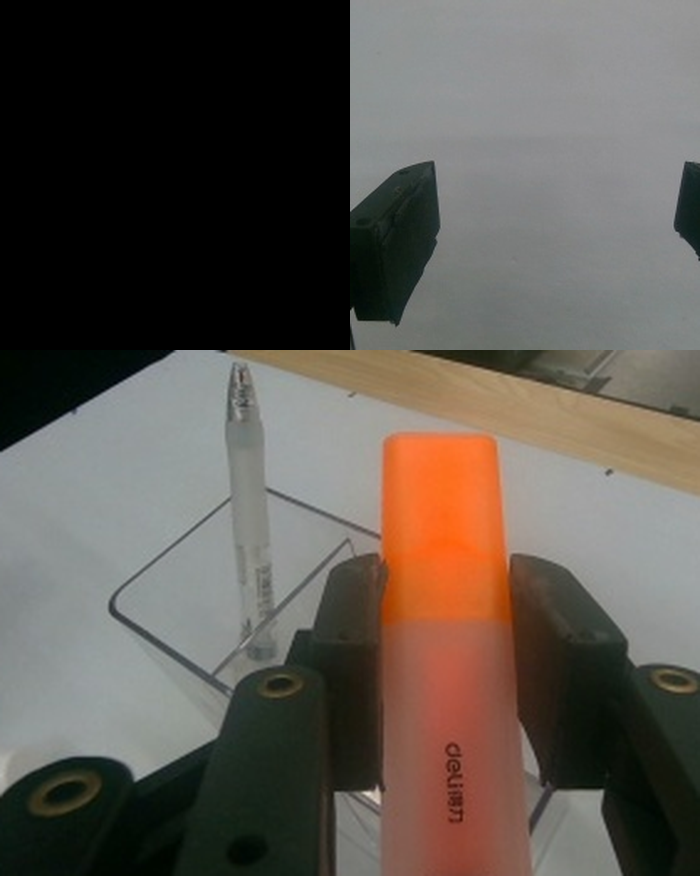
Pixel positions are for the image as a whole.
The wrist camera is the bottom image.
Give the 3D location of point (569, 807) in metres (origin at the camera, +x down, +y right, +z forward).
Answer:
(0.072, 0.082, 0.193)

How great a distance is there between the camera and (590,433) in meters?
0.359

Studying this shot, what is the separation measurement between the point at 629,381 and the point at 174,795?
74.64 inches

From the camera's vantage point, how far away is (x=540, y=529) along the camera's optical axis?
283 millimetres

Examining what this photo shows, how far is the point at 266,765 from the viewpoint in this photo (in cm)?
5.9

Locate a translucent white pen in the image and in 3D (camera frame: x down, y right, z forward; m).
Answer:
(246, 510), at (-0.033, -0.032, 0.175)

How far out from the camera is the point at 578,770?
7.9cm

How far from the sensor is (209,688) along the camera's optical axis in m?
0.142

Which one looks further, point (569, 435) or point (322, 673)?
point (569, 435)

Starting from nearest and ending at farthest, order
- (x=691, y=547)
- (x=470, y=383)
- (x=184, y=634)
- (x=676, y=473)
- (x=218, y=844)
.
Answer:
(x=218, y=844) → (x=184, y=634) → (x=691, y=547) → (x=676, y=473) → (x=470, y=383)

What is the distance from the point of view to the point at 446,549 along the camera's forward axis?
0.339 feet

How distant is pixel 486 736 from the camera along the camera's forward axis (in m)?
0.090

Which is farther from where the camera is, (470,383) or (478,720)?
(470,383)

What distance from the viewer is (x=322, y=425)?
1.270 ft

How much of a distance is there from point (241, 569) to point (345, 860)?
0.111 m

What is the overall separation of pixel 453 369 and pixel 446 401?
0.165 feet

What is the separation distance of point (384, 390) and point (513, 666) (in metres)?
0.392

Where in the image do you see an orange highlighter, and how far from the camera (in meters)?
[446,634], 0.097 meters

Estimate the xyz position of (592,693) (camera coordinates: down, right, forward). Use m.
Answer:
(0.012, 0.035, 0.074)
